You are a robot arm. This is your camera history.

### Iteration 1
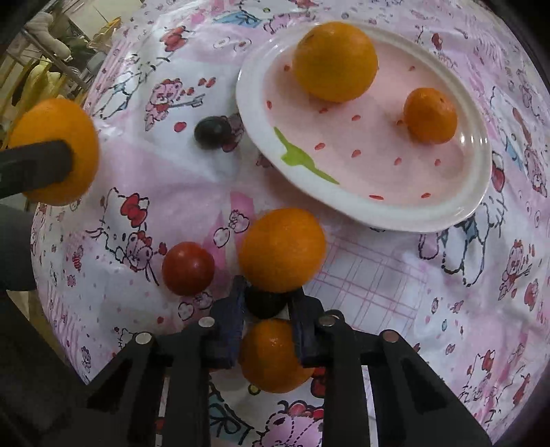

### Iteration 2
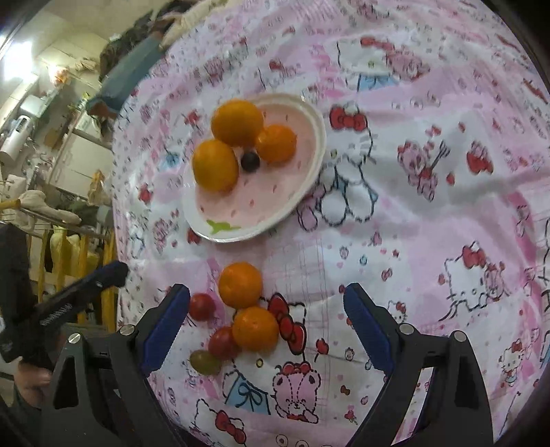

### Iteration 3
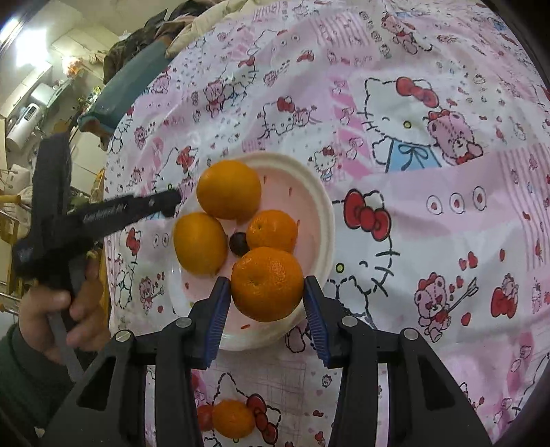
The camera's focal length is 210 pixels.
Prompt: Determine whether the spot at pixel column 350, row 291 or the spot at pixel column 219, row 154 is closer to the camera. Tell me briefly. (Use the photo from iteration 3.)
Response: The spot at pixel column 350, row 291.

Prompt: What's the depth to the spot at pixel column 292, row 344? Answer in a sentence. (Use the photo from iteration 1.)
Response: The spot at pixel column 292, row 344 sits about 9.1 cm away.

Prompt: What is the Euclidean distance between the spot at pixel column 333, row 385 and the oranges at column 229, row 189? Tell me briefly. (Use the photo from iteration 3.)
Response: roughly 18.9 cm

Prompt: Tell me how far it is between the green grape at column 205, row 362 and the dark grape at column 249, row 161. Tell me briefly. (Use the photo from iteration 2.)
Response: Close to 22.8 cm.

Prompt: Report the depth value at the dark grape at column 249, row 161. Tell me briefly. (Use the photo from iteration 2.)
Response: Roughly 23.7 cm from the viewpoint.

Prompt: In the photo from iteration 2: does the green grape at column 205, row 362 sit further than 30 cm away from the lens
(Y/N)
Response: N

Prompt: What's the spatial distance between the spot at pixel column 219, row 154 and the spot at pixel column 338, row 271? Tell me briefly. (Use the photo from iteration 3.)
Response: About 19.8 cm apart.

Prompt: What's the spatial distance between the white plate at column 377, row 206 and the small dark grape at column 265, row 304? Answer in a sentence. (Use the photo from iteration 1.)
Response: It comes to 7.9 cm.

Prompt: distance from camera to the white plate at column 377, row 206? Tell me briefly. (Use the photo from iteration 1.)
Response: 9.9 cm, roughly.

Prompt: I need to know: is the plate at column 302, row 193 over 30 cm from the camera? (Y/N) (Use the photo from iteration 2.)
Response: N

